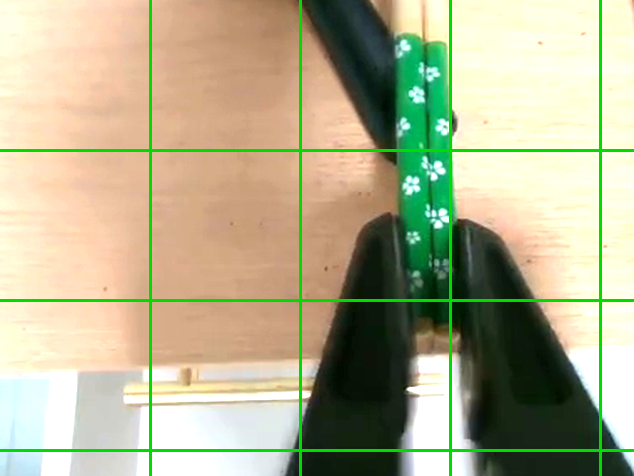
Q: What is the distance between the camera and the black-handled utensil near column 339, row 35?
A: Around 16.0cm.
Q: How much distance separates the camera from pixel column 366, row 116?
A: Roughly 16.0cm from the viewpoint.
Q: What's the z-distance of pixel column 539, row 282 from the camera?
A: I'd say 15.1cm.
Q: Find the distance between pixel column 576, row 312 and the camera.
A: Its depth is about 15.0cm.
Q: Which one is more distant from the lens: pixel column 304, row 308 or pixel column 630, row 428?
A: Looks like pixel column 630, row 428.
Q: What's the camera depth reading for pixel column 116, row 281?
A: Approximately 15.6cm.
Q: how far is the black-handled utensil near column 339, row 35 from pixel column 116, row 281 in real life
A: I'd say 9.3cm.
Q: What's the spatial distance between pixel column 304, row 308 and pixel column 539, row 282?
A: About 6.7cm, straight-line.
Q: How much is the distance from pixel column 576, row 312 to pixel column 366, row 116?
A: Best guess: 8.4cm.
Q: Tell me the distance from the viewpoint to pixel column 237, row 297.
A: 15.4cm.
